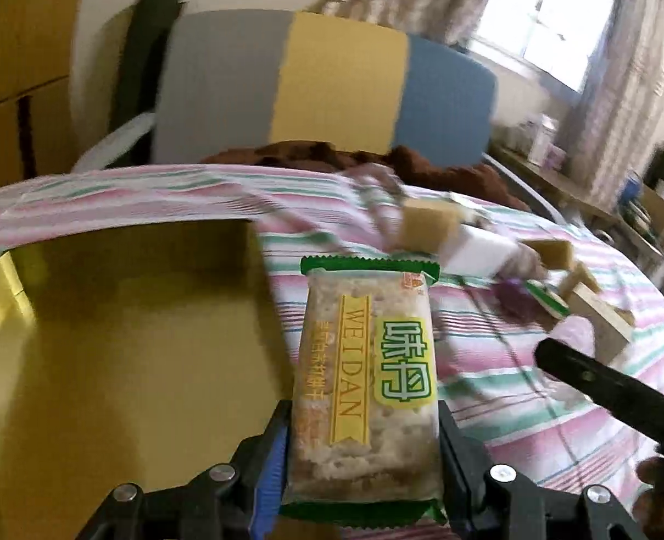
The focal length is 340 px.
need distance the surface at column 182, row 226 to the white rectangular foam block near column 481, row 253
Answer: 29.9 cm
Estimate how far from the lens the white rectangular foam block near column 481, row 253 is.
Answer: The white rectangular foam block near column 481, row 253 sits about 33.6 cm away.
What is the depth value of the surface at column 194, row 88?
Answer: Roughly 87.1 cm.
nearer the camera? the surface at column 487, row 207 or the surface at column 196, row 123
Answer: The surface at column 487, row 207, it seems.
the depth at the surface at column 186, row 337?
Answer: It's about 24.1 cm away.
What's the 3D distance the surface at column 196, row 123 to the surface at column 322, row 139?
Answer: Somewhere around 39.5 cm.
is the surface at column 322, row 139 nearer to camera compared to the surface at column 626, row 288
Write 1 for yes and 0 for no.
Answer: 0
